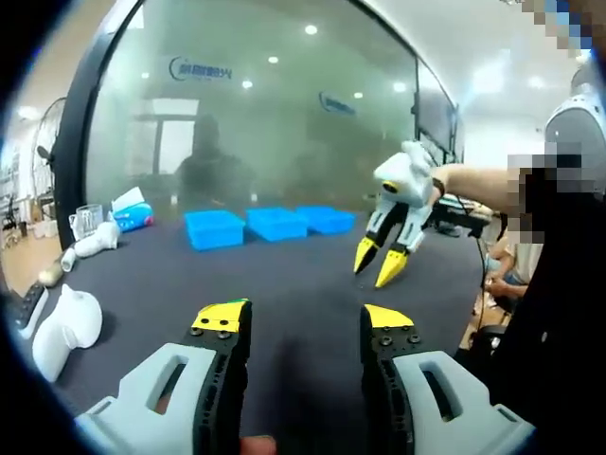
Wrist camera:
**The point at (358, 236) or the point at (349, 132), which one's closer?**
The point at (358, 236) is nearer the lens.

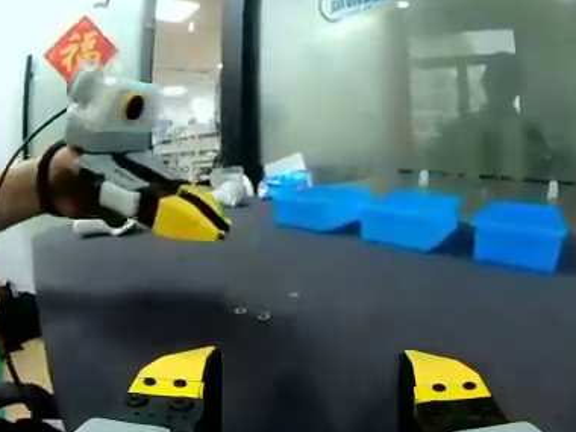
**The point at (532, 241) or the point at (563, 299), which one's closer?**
The point at (563, 299) is nearer the lens.

